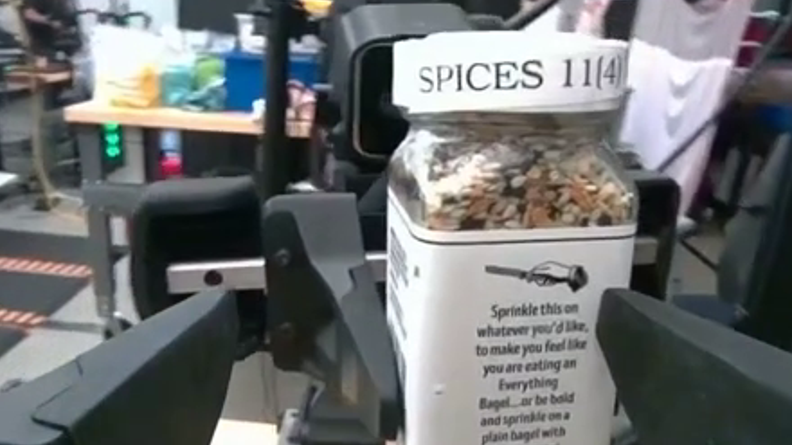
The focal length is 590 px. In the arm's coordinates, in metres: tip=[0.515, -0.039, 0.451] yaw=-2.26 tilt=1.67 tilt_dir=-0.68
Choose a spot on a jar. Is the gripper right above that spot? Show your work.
Jar: pixel (504, 305)
Where the gripper would land: (418, 321)
Offset right in the picture ≈ 0.015 m
Offset up in the picture ≈ -0.002 m
Picture right, in the arm's axes = (cos(yaw), sin(yaw)) = (cos(-2.26), sin(-2.26)) = (-0.636, -0.772)
Picture up, in the arm's axes = (-sin(yaw), cos(yaw)) = (0.772, -0.636)
Move = offset right * picture right + offset up * picture up = 0.015 * (-0.636, -0.772) + (-0.002) * (0.772, -0.636) = (-0.011, -0.010) m
Goal = tip + move = (0.515, -0.039) + (-0.011, -0.010) = (0.504, -0.049) m
Distance to move = sqrt((-0.011)^2 + (-0.010)^2) = 0.015 m
Lined up (within 0.02 m)? 0.015 < 0.02, so yes
